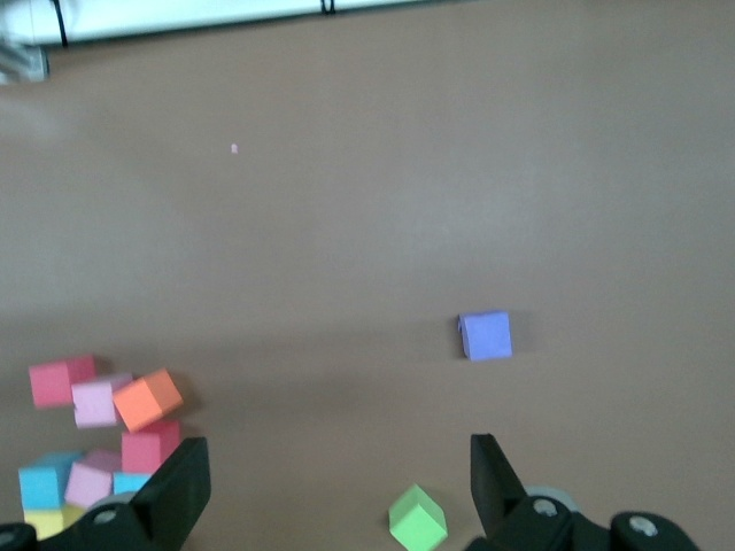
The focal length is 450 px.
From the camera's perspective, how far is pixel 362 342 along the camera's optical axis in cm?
68.9

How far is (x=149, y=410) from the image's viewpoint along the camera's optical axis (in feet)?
2.139

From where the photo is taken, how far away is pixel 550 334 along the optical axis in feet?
2.199

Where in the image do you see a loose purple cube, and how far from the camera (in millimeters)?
(486, 334), 620 millimeters

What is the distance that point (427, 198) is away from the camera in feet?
2.214

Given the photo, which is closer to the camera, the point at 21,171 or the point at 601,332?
the point at 601,332

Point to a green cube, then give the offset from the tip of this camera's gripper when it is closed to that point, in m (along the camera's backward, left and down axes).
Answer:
(418,518), offset (-0.471, -0.080, 0.287)

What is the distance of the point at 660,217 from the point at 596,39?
0.916ft

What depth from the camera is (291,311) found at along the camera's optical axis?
69.4 cm

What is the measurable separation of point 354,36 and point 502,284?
43.9 centimetres

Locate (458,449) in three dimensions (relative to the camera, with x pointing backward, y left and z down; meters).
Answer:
(-0.685, -0.137, 0.267)

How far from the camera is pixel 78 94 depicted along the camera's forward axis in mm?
704

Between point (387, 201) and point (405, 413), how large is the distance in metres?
0.329

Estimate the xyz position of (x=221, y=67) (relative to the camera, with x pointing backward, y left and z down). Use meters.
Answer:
(-0.688, 0.232, -0.328)

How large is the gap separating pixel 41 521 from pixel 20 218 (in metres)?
0.475

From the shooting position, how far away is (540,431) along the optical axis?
0.677 m

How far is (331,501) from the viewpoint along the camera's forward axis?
70.1 centimetres

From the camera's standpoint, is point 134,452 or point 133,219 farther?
point 133,219
